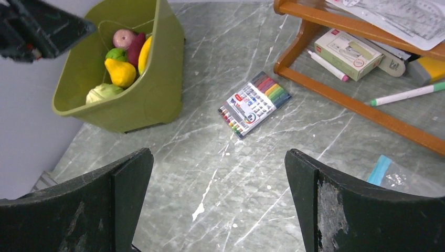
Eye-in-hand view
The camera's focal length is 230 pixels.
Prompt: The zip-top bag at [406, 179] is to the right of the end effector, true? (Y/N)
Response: Y.

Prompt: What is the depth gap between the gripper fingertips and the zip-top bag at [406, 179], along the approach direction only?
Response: 0.082 meters.

